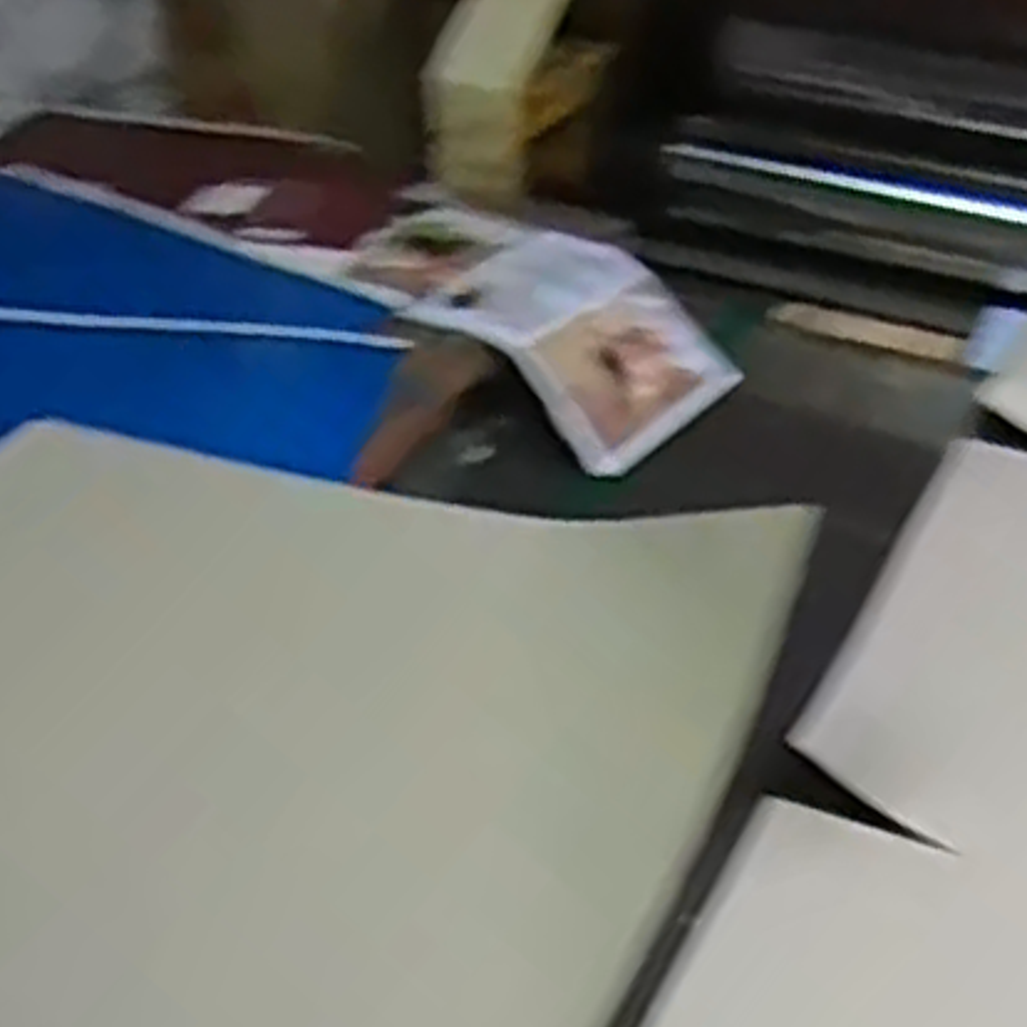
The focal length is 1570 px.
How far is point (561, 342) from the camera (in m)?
1.208
